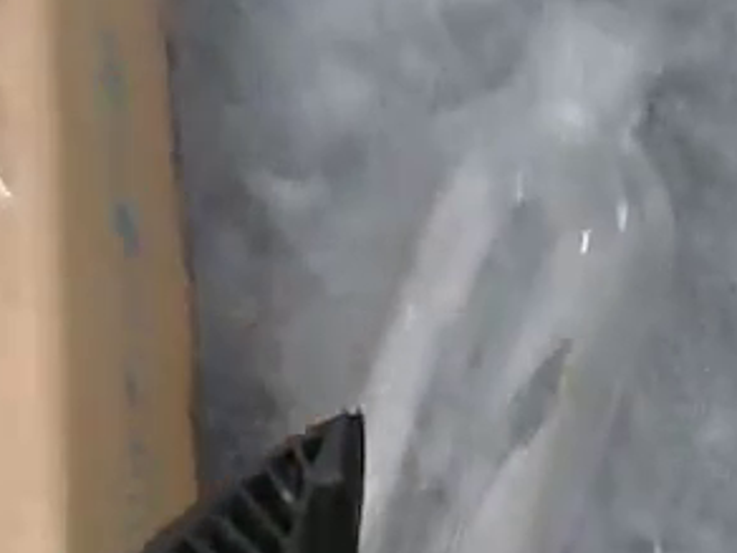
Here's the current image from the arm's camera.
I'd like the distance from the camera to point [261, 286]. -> 19.1 centimeters.
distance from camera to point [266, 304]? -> 19.0 centimeters.
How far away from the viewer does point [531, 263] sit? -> 18.1 centimeters.
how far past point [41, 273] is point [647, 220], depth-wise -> 3.6 centimeters.
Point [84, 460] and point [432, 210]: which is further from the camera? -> Point [432, 210].
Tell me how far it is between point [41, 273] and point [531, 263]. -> 7.6 centimeters.
